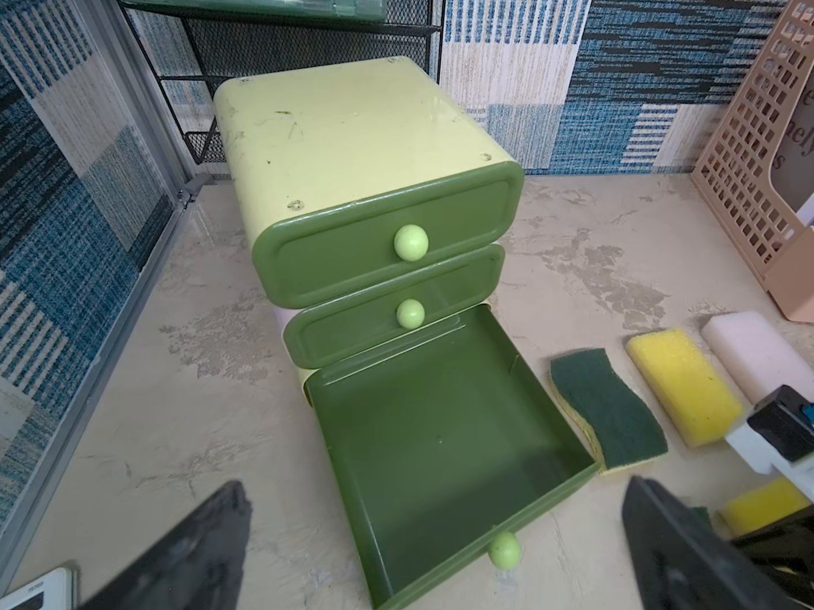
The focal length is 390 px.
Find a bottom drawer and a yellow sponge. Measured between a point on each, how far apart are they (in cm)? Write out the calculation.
Bottom drawer: pixel (455, 448), depth: about 36.4 cm
Yellow sponge: pixel (703, 408), depth: about 38.6 cm
Difference in the image plane: about 25.2 cm
Depth difference = 38.6 - 36.4 = 2.2 cm
Total distance = sqrt(difference in the image plane^2 + depth difference^2) = sqrt(25.2^2 + 2.2^2) = 25.3 cm
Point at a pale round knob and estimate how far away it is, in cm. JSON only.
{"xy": [412, 243], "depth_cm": 27.0}
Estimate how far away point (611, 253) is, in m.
0.558
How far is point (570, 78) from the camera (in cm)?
60.6
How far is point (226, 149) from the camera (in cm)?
28.8
